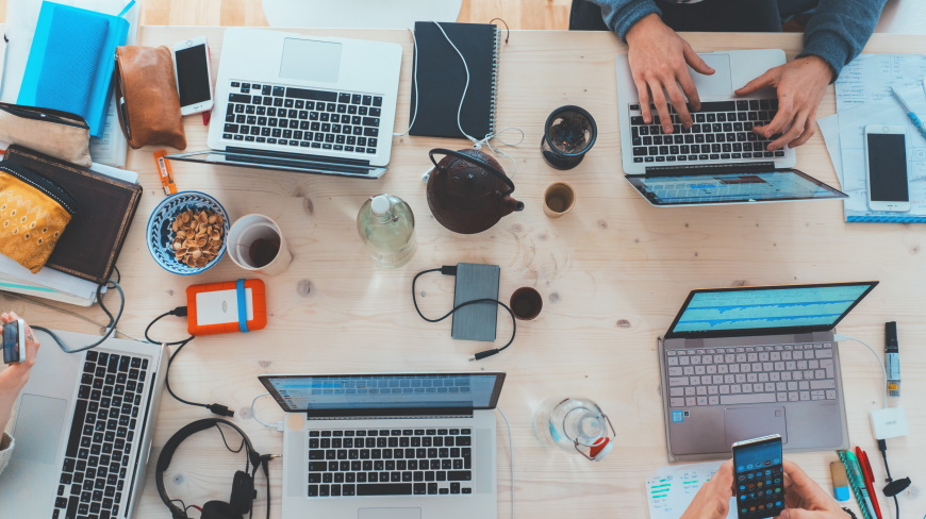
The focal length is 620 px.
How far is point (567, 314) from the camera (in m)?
1.075
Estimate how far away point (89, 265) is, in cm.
104.2
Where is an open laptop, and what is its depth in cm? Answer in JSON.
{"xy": [302, 104], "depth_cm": 106.5}
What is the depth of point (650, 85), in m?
1.080
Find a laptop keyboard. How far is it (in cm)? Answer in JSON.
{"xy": [750, 374], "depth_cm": 104.8}
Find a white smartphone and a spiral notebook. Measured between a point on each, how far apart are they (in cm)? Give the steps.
White smartphone: at (887, 168), depth: about 110.6 cm
Spiral notebook: at (453, 80), depth: about 111.7 cm
Gap in the image plane: about 78.4 cm
Depth gap = 111.7 - 110.6 = 1.1 cm
Total distance = sqrt(gap in the image plane^2 + depth gap^2) = sqrt(78.4^2 + 1.1^2) = 78.4 cm
